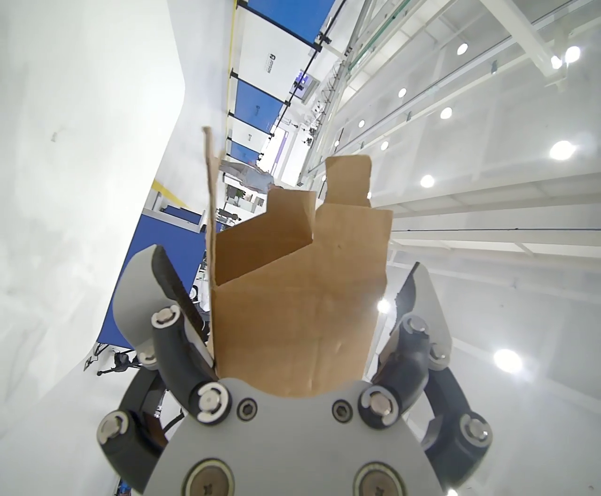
The range from the camera to the point at (x=536, y=204) is three hundred forty centimetres.
Looking through the camera, the point at (x=371, y=265) is about twelve centimetres away.
In this image, the point at (x=279, y=135) is behind the point at (x=57, y=116) by roughly six hundred seventy-seven centimetres.
The point at (x=406, y=145) lies at roughly five hundred thirteen centimetres from the camera.
Checking the point at (x=185, y=60) against the point at (x=414, y=162), the farther from the camera turns out to be the point at (x=414, y=162).
The direct distance between the point at (x=279, y=135) and the point at (x=414, y=162) works out to four hundred eight centimetres.
